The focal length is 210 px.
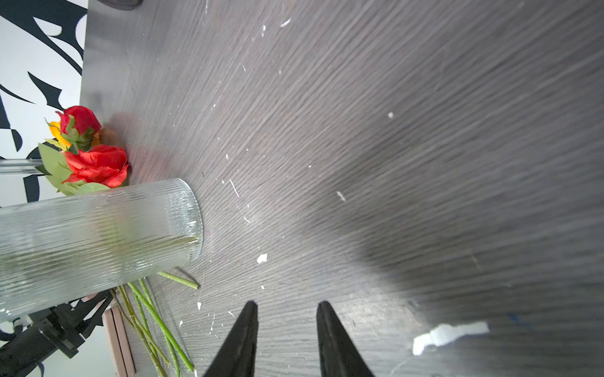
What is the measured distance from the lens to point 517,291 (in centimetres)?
7.3

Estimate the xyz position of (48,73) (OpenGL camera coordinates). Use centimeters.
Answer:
(-53.3, 24.1, -46.4)

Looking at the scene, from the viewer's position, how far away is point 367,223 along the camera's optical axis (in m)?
0.104

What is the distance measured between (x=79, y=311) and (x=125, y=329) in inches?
6.20

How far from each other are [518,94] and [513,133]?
0.011m

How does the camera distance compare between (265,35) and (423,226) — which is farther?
(265,35)

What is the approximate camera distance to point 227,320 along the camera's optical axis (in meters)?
0.205

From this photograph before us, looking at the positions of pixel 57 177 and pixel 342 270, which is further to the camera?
pixel 57 177

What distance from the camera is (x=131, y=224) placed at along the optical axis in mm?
175

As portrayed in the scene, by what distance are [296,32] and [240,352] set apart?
0.138 m

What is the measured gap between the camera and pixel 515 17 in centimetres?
6.5

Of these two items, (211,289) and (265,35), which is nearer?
(265,35)

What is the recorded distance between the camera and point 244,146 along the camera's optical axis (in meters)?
0.154

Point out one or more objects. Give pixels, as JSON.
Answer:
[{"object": "clear ribbed vase", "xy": [98, 241]}]

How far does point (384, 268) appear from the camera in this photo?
10.1cm

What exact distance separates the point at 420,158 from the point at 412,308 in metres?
0.063

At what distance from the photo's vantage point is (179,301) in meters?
0.282

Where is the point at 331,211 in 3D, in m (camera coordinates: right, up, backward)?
(0.021, -0.011, -0.116)
